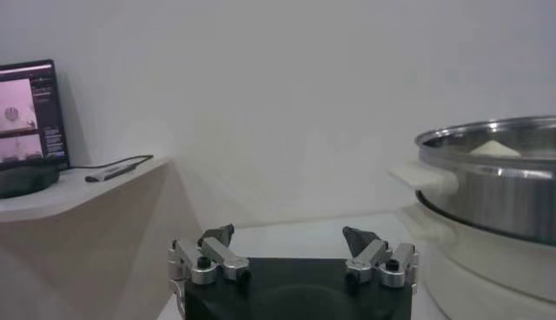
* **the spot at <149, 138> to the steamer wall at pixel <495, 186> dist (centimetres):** 68.4
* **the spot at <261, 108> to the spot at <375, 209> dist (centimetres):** 36.2
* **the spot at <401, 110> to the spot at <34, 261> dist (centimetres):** 103.7
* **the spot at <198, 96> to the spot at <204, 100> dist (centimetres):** 1.8
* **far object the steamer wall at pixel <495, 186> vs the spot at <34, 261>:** spot at <34, 261>
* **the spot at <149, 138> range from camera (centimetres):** 70.1
